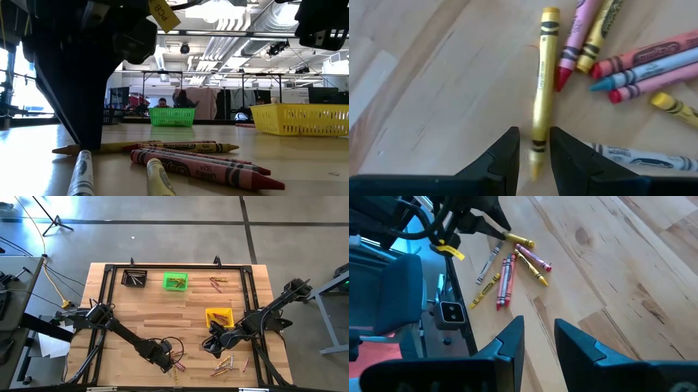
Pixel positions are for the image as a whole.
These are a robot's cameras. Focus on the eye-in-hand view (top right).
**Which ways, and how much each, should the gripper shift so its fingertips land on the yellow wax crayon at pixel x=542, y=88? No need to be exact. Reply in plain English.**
About 0.00 meters to the right, 0.03 meters up and 0.00 meters forward.

